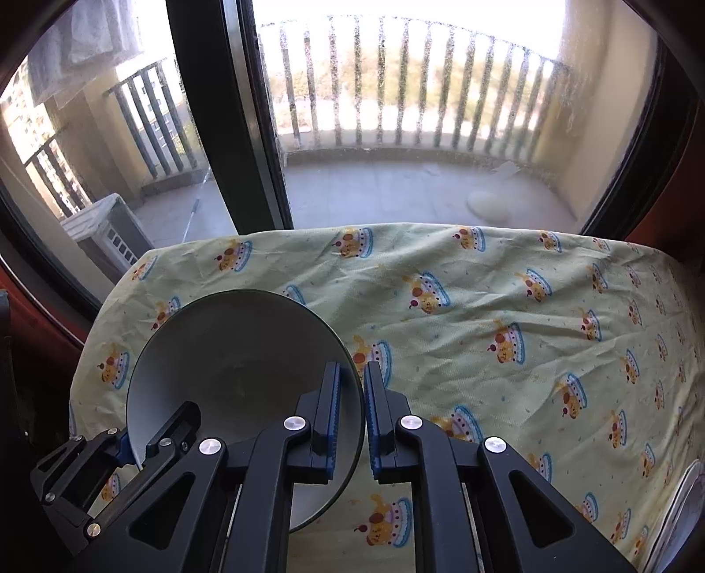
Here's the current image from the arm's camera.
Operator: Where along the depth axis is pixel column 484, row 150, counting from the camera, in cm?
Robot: 36.5
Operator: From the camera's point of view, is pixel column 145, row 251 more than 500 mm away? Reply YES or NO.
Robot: YES
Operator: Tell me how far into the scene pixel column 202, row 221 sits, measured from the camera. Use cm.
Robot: 135.4
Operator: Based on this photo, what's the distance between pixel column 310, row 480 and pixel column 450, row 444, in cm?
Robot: 4.3
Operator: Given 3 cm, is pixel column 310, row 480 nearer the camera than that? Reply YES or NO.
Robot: NO
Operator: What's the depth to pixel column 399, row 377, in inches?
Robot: 7.1
